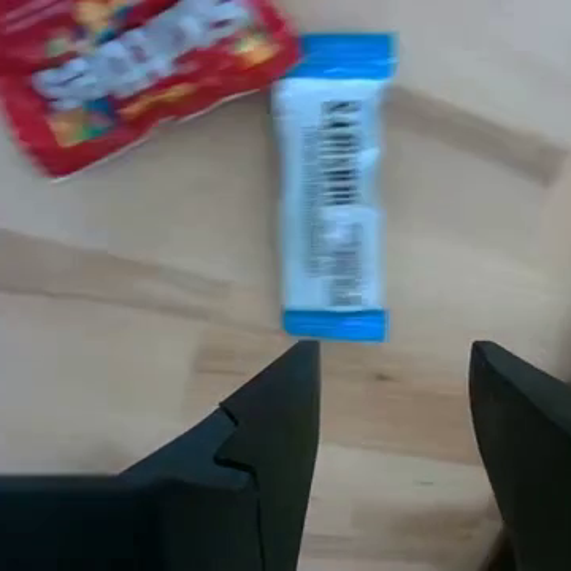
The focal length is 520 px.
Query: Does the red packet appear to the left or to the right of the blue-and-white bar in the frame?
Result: left
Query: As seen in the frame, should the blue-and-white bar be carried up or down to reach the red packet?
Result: up
